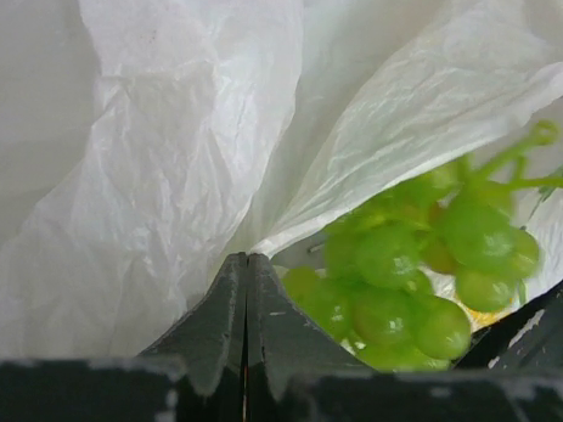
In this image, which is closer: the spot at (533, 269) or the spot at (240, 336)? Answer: spot at (240, 336)
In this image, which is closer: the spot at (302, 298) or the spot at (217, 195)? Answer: spot at (217, 195)
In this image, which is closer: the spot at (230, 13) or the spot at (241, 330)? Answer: spot at (241, 330)
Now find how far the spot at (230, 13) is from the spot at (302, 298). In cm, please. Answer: 8.3
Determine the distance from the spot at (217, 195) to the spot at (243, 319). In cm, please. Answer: 3.4
